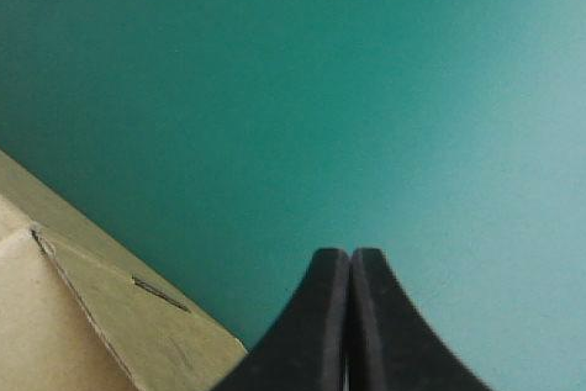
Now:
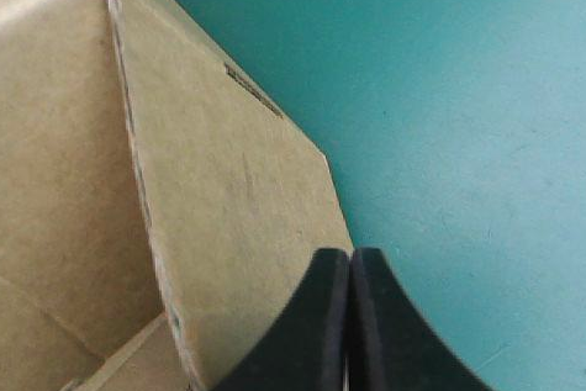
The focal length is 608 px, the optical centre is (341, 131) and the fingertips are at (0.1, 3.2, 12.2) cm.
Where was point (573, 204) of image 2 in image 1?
[468, 351]
